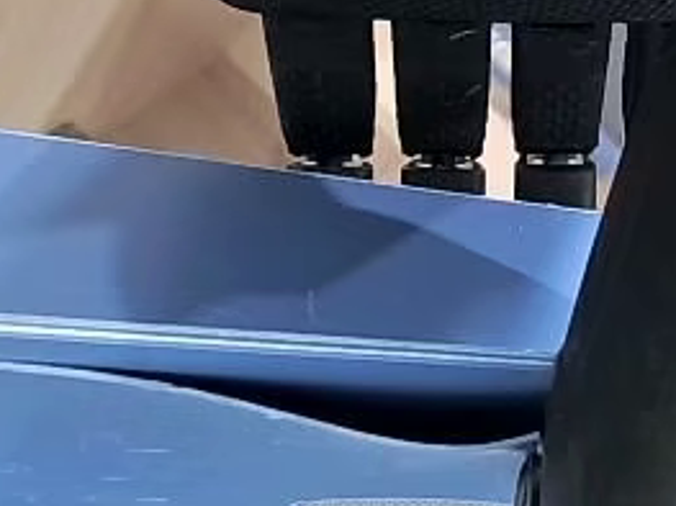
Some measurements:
- What's the z-distance of the spot at pixel (x=255, y=502) from the camera? Answer in centimetres. Just the number.
= 12.9
- Camera distance of the spot at pixel (x=314, y=142)? Answer in centimetres. Just the number.
= 15.6
- How far from the camera would you say the spot at pixel (x=299, y=353) is? Answer in centimetres. Just the number.
= 10.5
- Tell which is farther away: the spot at pixel (x=86, y=445) or the spot at pixel (x=314, y=155).
= spot at pixel (x=314, y=155)
- The spot at pixel (x=299, y=353) is how far from the spot at pixel (x=407, y=62)? Answer in centimetres. Just the number.
= 5.9
